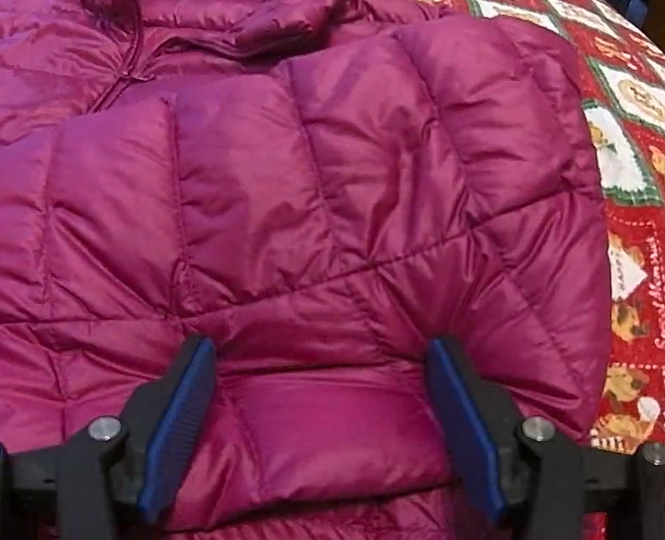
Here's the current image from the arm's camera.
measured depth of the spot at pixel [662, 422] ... 10.8 centimeters
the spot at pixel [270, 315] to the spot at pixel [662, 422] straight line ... 13.4 centimeters
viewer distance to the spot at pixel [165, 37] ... 21.3 centimeters
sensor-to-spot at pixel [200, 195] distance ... 12.5 centimeters
